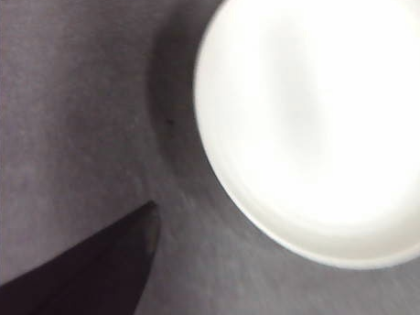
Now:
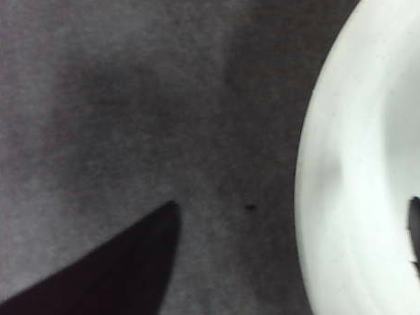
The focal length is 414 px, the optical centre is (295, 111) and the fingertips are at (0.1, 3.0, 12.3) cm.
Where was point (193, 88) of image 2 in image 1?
[136, 56]
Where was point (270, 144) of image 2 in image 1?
[181, 87]
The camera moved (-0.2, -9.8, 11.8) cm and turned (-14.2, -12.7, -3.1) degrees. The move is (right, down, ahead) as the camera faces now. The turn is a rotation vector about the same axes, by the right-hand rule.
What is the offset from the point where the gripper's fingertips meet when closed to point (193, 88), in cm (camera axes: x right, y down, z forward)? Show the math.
Match in image 1: (136, 56)
Lens distortion: small
Without the rotation = (136, 56) rotated by (14.2, 12.7, 3.1) degrees = (234, -54)
Shift in y = -54 - 88 = -142 px
Pixels from centre = -54 - 111 = -165 px
Depth = (focal length · move down - pixels from centre · move ahead) / shift = (414 · (-9.8) - (-165) · 11.8) / (-142) = (-4057.2 - (-1947)) / (-142) = -2110.2 / (-142) = 14.9 cm
Right of the camera = (x - centre x) · depth / focal length = (193 - 295) · 14.9 / 414 = -3.7 cm
Down from the camera = (y - centre y) · depth / focal length = (88 - 111) · 14.9 / 414 = -0.8 cm
Offset = (right, down, depth) - fingertips = (-3.7, -0.8, 14.9) - (0.1, 3.0, 12.3) = (-3.8, -3.8, 2.6) cm
Would the fingertips close on that exact spot? no
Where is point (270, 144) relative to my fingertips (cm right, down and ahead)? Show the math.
Match in image 1: (181, 87)
Lens distortion: small
Without the rotation = (181, 87) rotated by (14.2, 12.7, 3.1) degrees = (277, -21)
Shift in y = -21 - 144 = -165 px
Pixels from centre = -21 - 111 = -132 px
Depth = (focal length · move down - pixels from centre · move ahead) / shift = (414 · (-9.8) - (-132) · 11.8) / (-165) = (-4057.2 - (-1557.6)) / (-165) = -2499.6 / (-165) = 15.1 cm
Right of the camera = (x - centre x) · depth / focal length = (270 - 295) · 15.1 / 414 = -0.9 cm
Down from the camera = (y - centre y) · depth / focal length = (144 - 111) · 15.1 / 414 = 1.2 cm
Offset = (right, down, depth) - fingertips = (-0.9, 1.2, 15.1) - (0.1, 3.0, 12.3) = (-1.0, -1.8, 2.8) cm
Would the fingertips close on that exact spot? no
